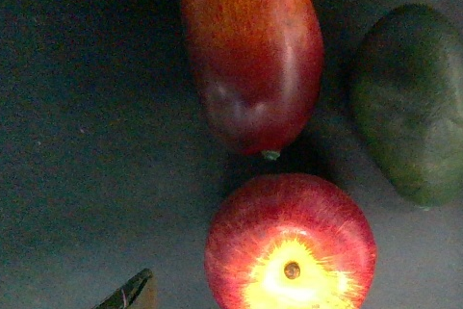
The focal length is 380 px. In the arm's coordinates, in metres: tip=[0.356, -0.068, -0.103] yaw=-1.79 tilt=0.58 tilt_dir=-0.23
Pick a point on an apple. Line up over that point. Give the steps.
Apple: at (291, 268)
Spot straight below the gripper: (299, 264)
Offset right in the picture ≈ -0.003 m
Offset up in the picture ≈ -0.002 m
Picture right, in the arm's axes = (cos(yaw), sin(yaw)) = (cos(-1.79), sin(-1.79)) = (-0.217, -0.976)
Picture up, in the arm's axes = (-sin(yaw), cos(yaw)) = (0.976, -0.217)
Move = offset right × picture right + offset up × picture up = -0.003 × (-0.217, -0.976) + (-0.002) × (0.976, -0.217) = (-0.001, 0.003) m
Target = tip + move = (0.356, -0.068) + (-0.001, 0.003) = (0.355, -0.065) m
Distance to move = √((-0.001)² + 0.003²) = 0.003 m
Lined up before moving (within 0.02 m)? 0.003 < 0.02, so yes
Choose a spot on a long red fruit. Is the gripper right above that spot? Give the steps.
Long red fruit: at (252, 51)
Spot straight below the gripper: (299, 264)
Offset right in the picture ≈ -0.020 m
Offset up in the picture ≈ 0.086 m
Picture right, in the arm's axes = (cos(yaw), sin(yaw)) = (cos(-1.79), sin(-1.79)) = (-0.217, -0.976)
Picture up, in the arm's axes = (-sin(yaw), cos(yaw)) = (0.976, -0.217)
Move = offset right × picture right + offset up × picture up = -0.020 × (-0.217, -0.976) + 0.086 × (0.976, -0.217) = (0.088, 0.001) m
Target = tip + move = (0.356, -0.068) + (0.088, 0.001) = (0.444, -0.067) m
Distance to move = √(0.088² + 0.001²) = 0.088 m
Lined up (within 0.02 m)? 0.088 ≥ 0.02, so no
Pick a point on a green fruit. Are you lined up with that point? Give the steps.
Green fruit: at (416, 99)
Spot straight below the gripper: (299, 264)
Offset right in the picture ≈ 0.050 m
Offset up in the picture ≈ 0.069 m
Picture right, in the arm's axes = (cos(yaw), sin(yaw)) = (cos(-1.79), sin(-1.79)) = (-0.217, -0.976)
Picture up, in the arm's axes = (-sin(yaw), cos(yaw)) = (0.976, -0.217)
Move = offset right × picture right + offset up × picture up = 0.050 × (-0.217, -0.976) + 0.069 × (0.976, -0.217) = (0.056, -0.064) m
Target = tip + move = (0.356, -0.068) + (0.056, -0.064) = (0.412, -0.132) m
Distance to move = √(0.056² + (-0.064)²) = 0.085 m
Lined up (within 0.02 m)? 0.085 ≥ 0.02, so no
